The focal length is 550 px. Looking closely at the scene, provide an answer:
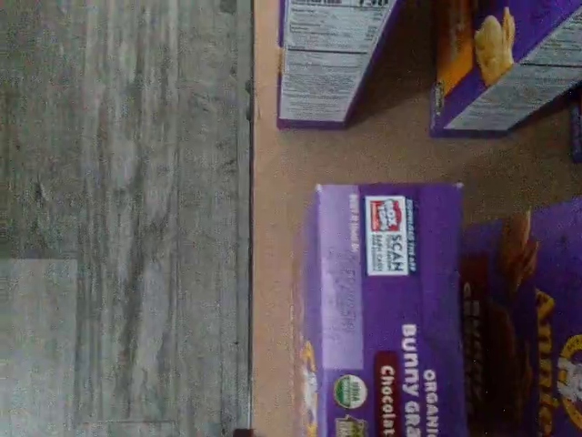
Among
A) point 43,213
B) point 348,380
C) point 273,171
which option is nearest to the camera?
point 348,380

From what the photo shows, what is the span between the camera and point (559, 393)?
0.214m

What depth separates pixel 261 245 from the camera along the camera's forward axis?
369mm

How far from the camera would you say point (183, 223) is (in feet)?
1.429

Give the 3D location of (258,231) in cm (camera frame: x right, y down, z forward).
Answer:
(-2.7, 0.2, 37.0)

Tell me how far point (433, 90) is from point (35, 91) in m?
0.309

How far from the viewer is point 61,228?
429 millimetres

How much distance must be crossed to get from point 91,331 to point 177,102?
0.192 metres

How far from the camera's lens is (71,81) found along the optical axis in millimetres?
442

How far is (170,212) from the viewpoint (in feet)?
1.430

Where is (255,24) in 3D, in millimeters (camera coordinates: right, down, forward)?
(-30, -143, 387)

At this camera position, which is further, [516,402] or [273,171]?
[273,171]

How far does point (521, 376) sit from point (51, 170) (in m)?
0.366

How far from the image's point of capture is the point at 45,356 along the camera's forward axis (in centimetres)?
41.9

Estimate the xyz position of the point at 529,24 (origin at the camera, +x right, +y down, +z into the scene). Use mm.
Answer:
(99, -88, 237)

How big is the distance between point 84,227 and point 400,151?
249 mm

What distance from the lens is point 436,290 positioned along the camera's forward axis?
0.166 meters

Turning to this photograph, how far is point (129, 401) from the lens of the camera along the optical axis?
1.375 feet

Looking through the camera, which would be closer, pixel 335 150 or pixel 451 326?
pixel 451 326

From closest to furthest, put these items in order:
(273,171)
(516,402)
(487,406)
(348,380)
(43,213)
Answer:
(348,380)
(516,402)
(487,406)
(273,171)
(43,213)

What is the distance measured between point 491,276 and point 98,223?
297 millimetres

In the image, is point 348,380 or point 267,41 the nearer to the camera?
point 348,380

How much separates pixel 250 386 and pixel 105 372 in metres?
0.129
